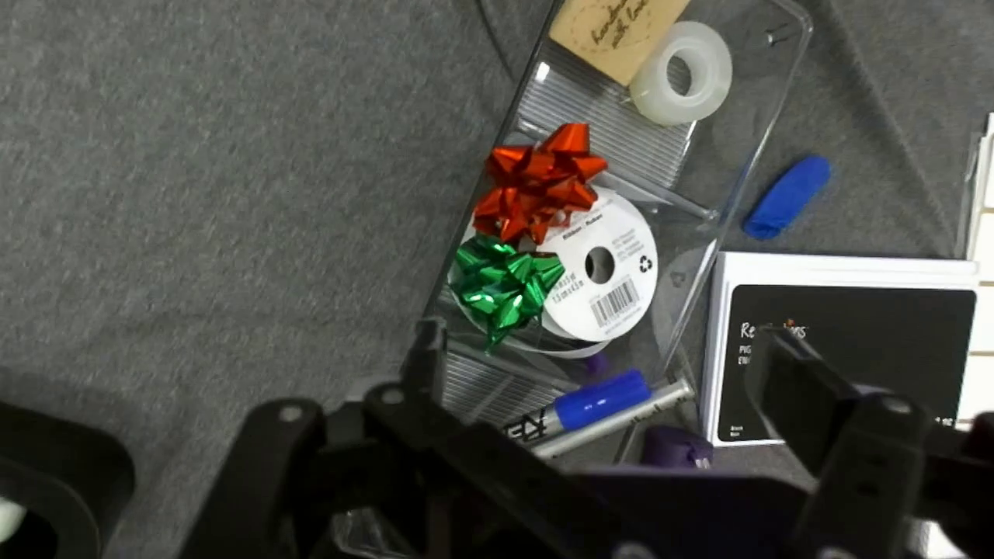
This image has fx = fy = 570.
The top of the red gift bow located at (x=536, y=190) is 7 centimetres above the table.
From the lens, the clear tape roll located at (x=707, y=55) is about 31 centimetres away.
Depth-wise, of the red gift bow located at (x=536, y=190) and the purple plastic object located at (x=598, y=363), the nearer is the red gift bow.
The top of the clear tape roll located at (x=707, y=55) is 2 centimetres above the table.
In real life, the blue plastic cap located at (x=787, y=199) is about 6 centimetres long.
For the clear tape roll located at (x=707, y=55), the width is 5 centimetres.
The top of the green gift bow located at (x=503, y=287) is 6 centimetres above the table.
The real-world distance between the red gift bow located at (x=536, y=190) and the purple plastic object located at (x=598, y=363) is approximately 12 centimetres.
